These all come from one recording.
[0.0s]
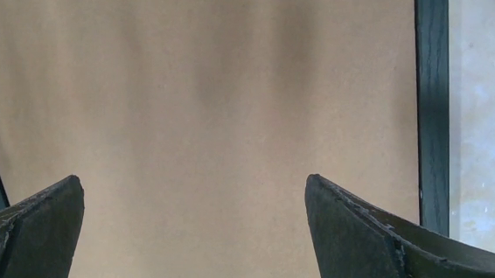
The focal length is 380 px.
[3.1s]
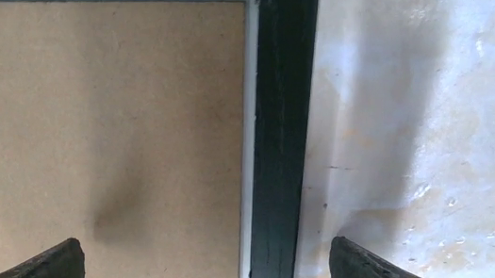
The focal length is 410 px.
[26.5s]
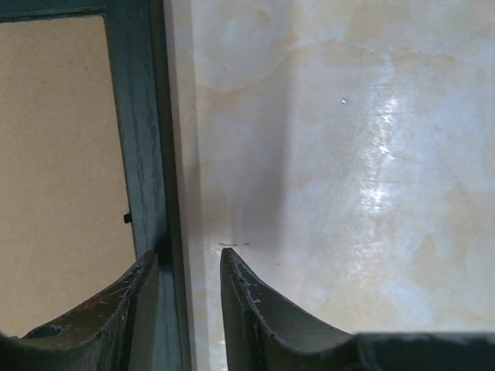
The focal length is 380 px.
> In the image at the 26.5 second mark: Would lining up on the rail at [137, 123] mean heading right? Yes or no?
no
